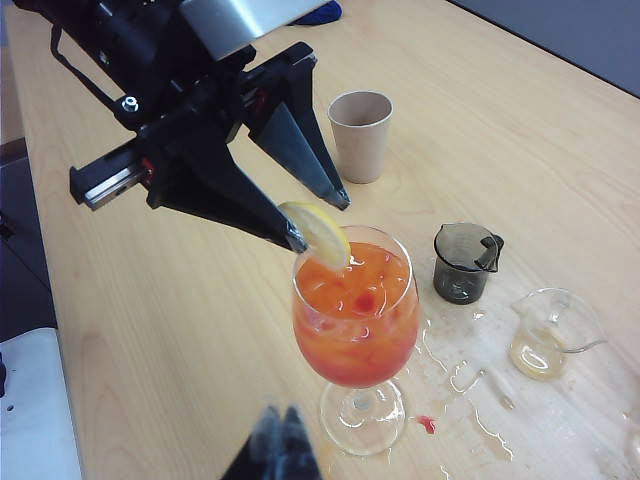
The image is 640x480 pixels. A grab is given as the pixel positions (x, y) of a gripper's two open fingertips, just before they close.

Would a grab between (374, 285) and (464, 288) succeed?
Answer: No

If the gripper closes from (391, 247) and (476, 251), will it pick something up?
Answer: No

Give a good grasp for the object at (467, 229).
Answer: [[421, 254], [506, 274]]

